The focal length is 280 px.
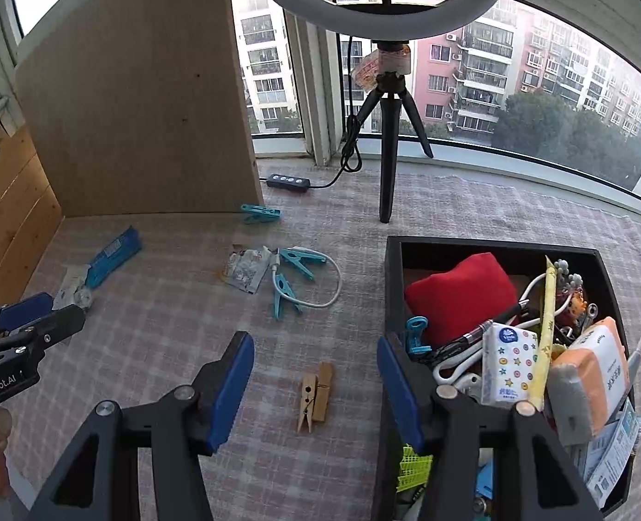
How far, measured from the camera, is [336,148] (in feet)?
1.437

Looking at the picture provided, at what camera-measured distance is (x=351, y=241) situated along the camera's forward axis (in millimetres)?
354

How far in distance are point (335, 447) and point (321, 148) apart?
1.301ft

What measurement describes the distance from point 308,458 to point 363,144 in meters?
0.446

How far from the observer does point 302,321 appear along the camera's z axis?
0.300 meters

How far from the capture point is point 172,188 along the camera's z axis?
15.23 inches

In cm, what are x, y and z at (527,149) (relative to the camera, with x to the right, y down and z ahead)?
(37.7, -20.2, 38.7)

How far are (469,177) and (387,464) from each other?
42.3 centimetres

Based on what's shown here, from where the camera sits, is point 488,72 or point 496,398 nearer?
point 496,398

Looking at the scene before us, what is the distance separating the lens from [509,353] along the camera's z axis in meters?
0.180

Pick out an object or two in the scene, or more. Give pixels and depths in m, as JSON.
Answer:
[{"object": "red pouch", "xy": [457, 302], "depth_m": 0.240}, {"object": "black tripod", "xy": [390, 164], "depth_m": 0.321}]

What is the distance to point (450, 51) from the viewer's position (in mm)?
301

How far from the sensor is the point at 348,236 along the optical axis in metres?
0.358

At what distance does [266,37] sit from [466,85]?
1.036ft

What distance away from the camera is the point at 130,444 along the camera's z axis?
0.057 meters

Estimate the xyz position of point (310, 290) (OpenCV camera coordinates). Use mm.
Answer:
(-11, 34, 321)

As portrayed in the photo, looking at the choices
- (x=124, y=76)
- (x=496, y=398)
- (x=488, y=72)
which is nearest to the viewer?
(x=496, y=398)

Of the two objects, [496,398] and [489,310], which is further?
[489,310]
